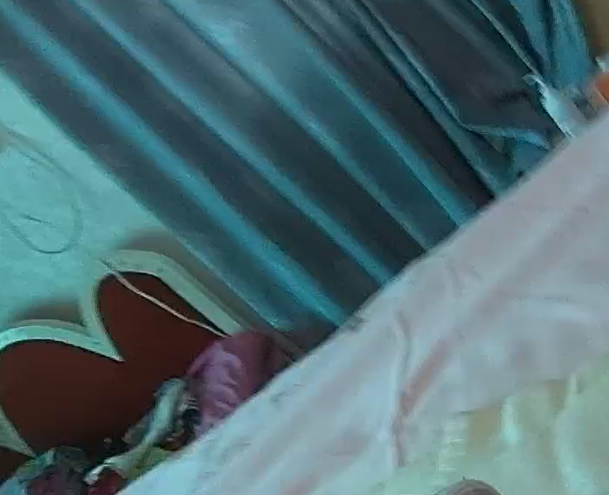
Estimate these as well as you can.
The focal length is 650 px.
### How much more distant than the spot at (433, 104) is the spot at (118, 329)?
0.45 m

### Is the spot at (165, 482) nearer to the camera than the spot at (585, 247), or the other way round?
the spot at (585, 247)

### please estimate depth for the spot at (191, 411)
1.76 m

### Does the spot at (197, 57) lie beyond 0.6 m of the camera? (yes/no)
yes

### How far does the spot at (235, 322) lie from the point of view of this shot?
1.91 m

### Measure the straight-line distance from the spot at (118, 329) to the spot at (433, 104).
1.14 m

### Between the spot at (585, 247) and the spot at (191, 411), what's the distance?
1.50 m

